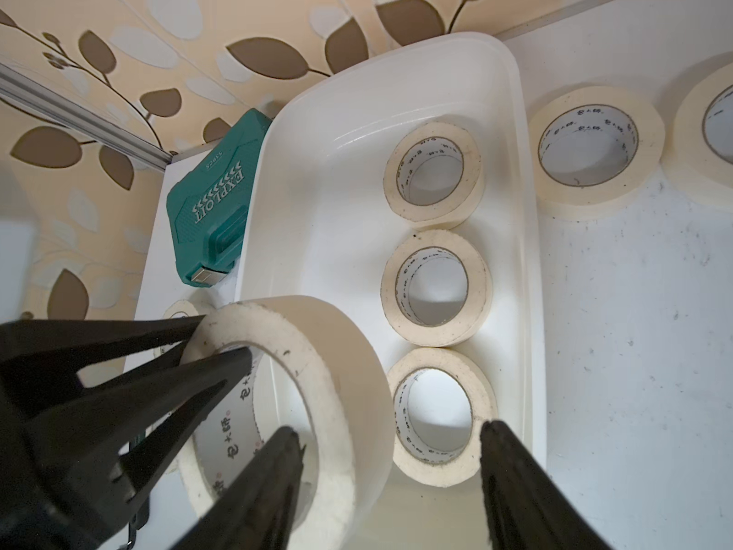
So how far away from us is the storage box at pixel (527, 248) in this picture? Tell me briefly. 9.2 inches, roughly.
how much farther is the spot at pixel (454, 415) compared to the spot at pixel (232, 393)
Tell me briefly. Around 4.9 inches, I think.
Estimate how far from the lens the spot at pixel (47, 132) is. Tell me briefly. The depth is 23.2 inches.
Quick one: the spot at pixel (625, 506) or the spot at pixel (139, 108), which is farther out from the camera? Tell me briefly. The spot at pixel (139, 108), by depth.
